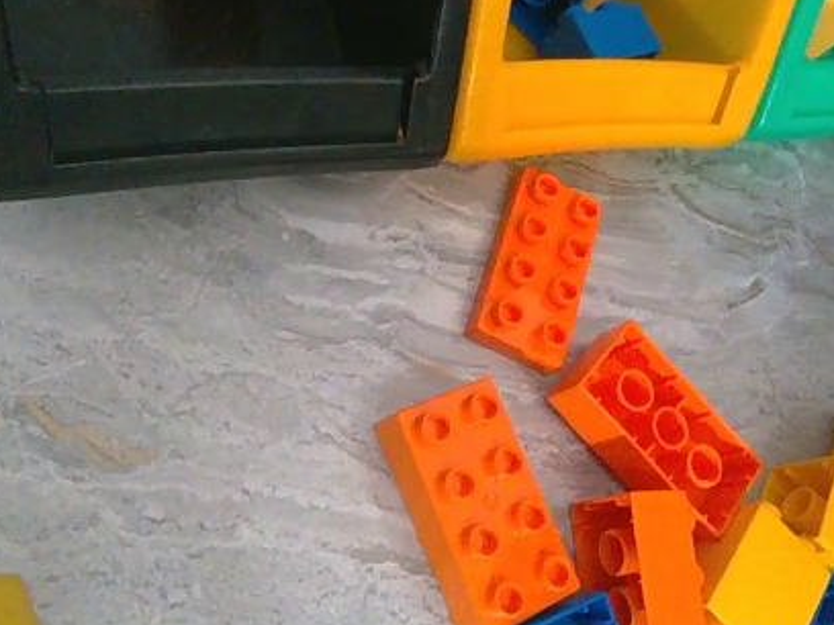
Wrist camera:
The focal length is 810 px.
Question: Quick one, camera's view: which side of the blue brick @ (614, 31) is closer to the gripper, left or right?
Answer: left

Question: If you stood behind the camera looking the way it points, which hand would be on the side of the blue brick @ (614, 31): left or right?
Answer: right

